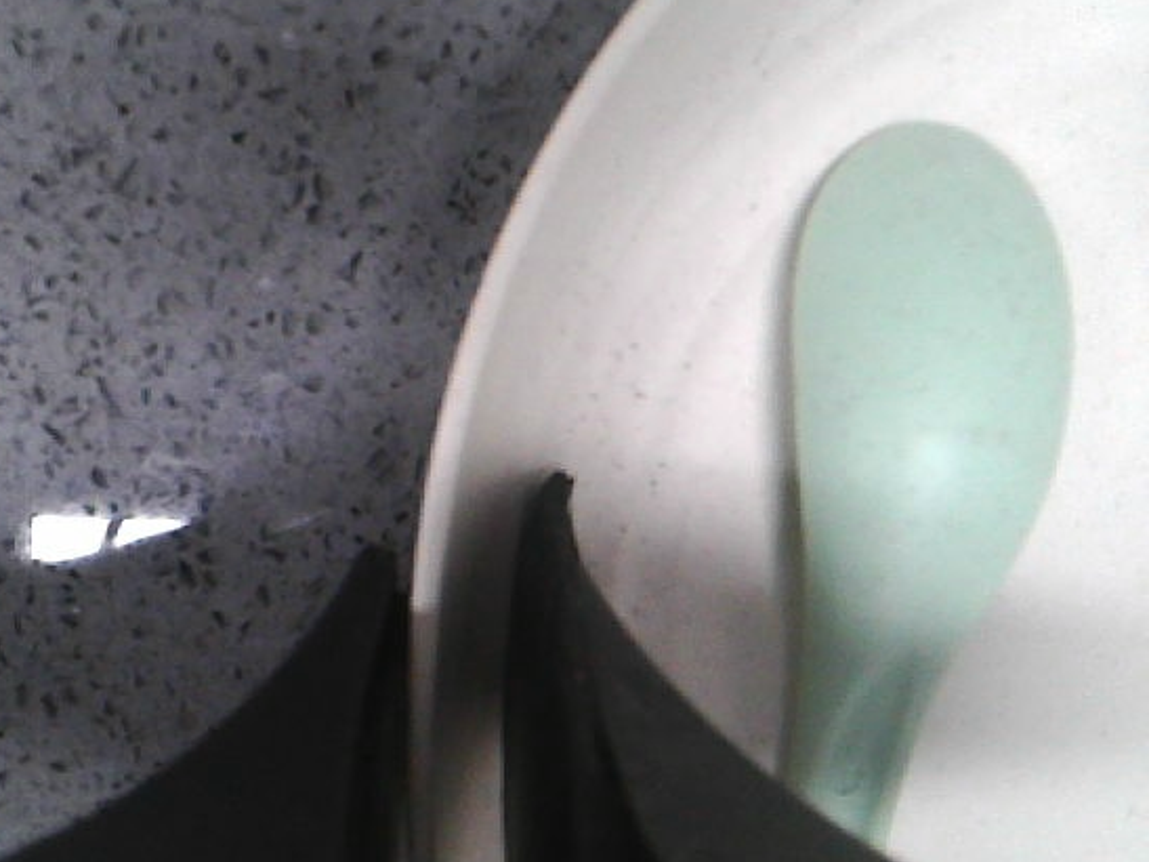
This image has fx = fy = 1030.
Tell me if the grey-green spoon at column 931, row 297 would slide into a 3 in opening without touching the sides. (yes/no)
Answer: Yes.
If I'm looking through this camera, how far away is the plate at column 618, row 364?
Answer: Around 5.1 in.
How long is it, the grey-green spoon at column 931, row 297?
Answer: Around 3.0 in.
